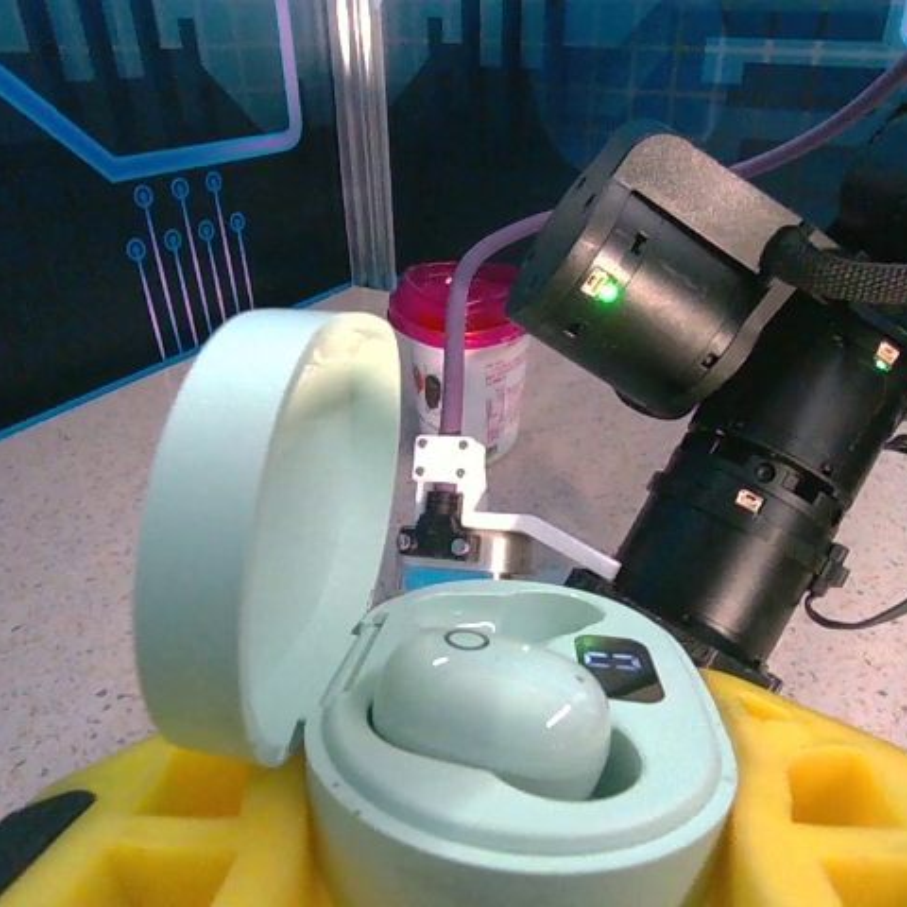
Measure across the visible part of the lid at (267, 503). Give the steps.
Real span ≈ 3.5 cm
Edge pixels: (218, 753), (306, 312)
Span in pixels = √((306 − 218)² + (753 − 312)²) = 450 px
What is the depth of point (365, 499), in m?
0.09
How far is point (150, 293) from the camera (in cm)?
61.9
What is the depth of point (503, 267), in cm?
45.9
